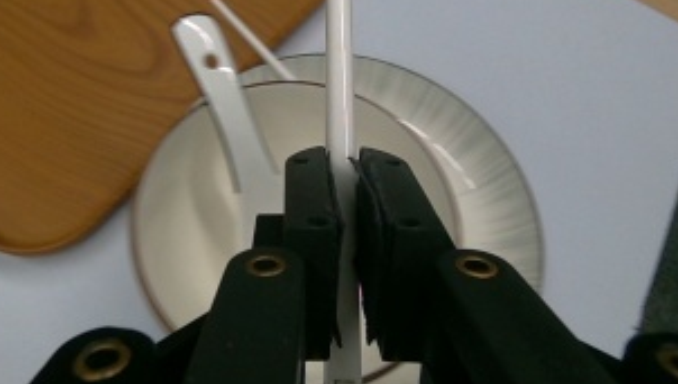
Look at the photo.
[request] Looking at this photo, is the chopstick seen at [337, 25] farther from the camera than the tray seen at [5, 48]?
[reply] No
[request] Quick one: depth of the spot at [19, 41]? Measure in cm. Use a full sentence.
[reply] In this image, the depth of the spot at [19, 41] is roughly 25.6 cm.
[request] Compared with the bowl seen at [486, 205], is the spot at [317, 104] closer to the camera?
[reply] Yes
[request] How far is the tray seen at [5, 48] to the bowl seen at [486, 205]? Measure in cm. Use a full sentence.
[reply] Measured in 3D, the distance from the tray seen at [5, 48] to the bowl seen at [486, 205] is 27.2 cm.
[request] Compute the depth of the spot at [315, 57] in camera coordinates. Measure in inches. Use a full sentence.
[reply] The distance between the lens and the spot at [315, 57] is 10.1 in.
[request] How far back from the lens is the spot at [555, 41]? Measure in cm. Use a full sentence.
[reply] In this image, the depth of the spot at [555, 41] is roughly 33.8 cm.
